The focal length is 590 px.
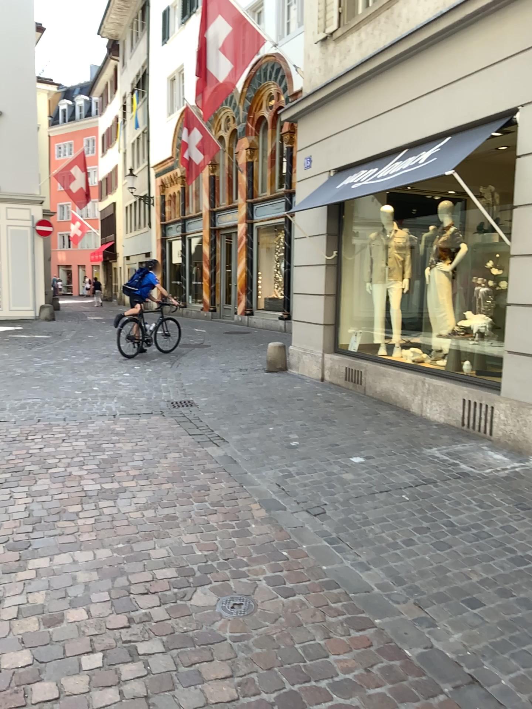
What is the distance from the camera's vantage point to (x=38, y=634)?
2410 millimetres

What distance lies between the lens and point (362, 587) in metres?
2.91

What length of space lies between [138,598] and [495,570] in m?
1.81

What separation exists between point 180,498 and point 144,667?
172 cm

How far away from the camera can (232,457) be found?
4.88 meters

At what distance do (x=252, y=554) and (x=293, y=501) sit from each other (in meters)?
0.82

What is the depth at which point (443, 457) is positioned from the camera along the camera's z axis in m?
4.79

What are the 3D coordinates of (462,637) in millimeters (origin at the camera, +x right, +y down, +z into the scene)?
(835, 1215, 2531)

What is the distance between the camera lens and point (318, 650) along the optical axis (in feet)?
7.84

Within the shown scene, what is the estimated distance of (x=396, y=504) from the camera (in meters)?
3.92

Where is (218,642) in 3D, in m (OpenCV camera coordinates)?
(-0.19, 1.17, 2.40)

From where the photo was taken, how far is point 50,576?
9.41 feet

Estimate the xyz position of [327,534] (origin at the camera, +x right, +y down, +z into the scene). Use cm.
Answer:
(35, 107, 348)

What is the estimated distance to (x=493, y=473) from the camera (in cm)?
441

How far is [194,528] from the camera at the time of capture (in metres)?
3.48

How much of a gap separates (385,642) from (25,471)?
2960 mm
